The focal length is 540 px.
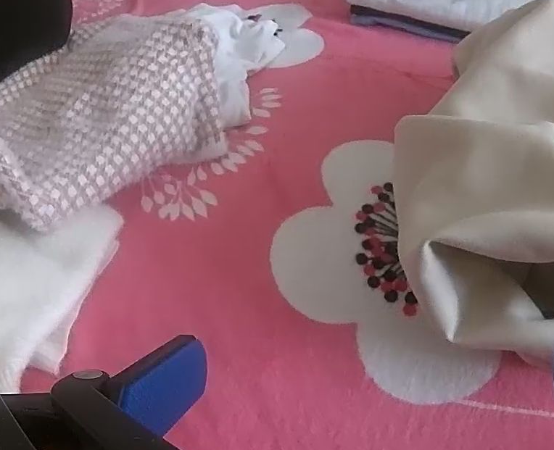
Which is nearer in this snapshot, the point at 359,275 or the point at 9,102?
the point at 359,275

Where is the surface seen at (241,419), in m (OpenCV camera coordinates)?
(-0.026, 0.125, 0.337)

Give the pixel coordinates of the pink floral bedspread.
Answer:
[248,246]

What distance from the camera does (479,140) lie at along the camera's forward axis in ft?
0.98

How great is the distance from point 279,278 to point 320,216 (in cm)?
7.0

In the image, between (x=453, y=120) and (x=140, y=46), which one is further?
(x=140, y=46)

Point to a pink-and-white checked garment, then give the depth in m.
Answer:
(65,122), 0.467 m

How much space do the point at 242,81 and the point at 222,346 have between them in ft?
1.00

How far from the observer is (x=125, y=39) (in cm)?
51.9

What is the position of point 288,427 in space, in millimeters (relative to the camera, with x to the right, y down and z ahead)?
(3, 128, 330)

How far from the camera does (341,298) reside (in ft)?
1.27

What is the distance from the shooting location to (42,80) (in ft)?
1.91

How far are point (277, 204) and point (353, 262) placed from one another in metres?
0.09

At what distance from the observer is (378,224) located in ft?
1.41

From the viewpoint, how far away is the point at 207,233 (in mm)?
452

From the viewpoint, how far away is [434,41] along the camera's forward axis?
2.020 ft

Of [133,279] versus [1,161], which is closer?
[1,161]

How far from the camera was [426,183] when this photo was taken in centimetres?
31.7

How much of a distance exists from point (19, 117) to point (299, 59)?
33.0 cm
